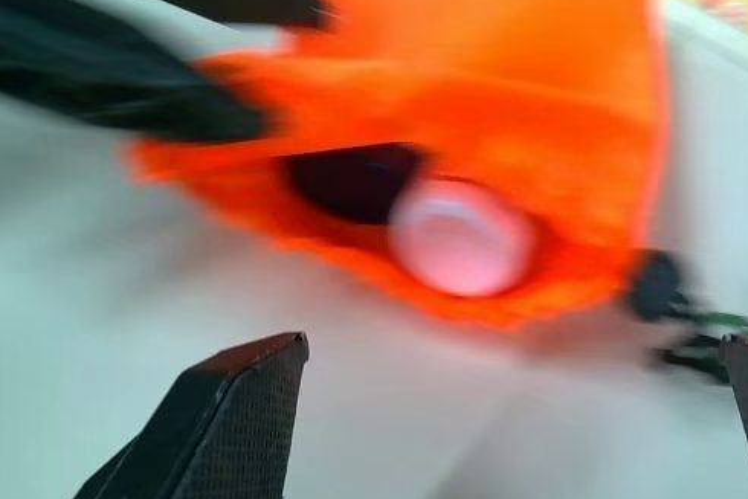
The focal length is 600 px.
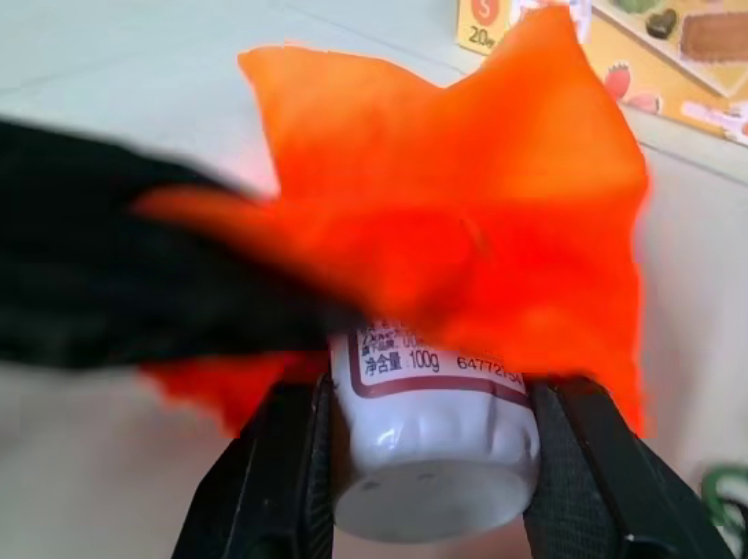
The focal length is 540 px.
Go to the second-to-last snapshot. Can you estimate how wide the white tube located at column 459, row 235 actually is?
0.036 m
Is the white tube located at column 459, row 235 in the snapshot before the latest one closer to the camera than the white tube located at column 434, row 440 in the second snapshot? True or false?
False
